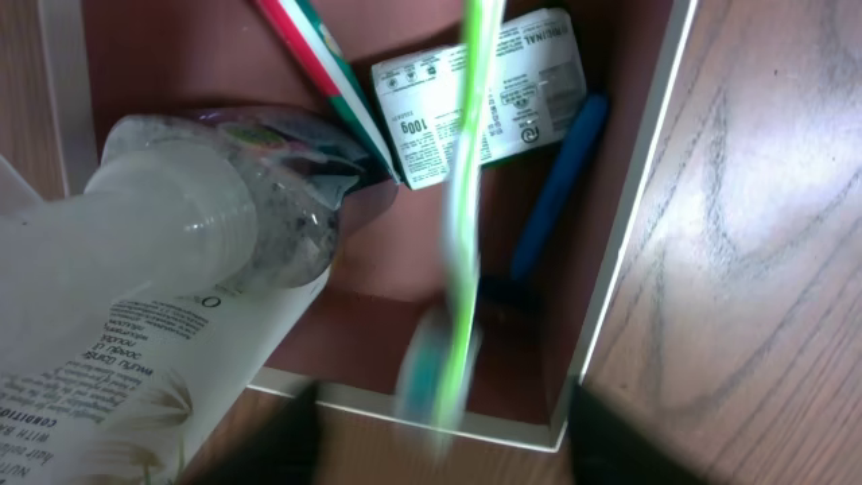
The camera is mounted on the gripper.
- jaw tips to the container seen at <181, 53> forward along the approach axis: 15.2cm.
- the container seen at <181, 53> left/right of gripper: Left.
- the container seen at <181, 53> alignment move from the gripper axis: Left by 11.9cm, then up by 6.3cm.
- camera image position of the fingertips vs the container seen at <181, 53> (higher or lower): Lower.
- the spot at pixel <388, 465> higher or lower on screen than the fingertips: Lower.
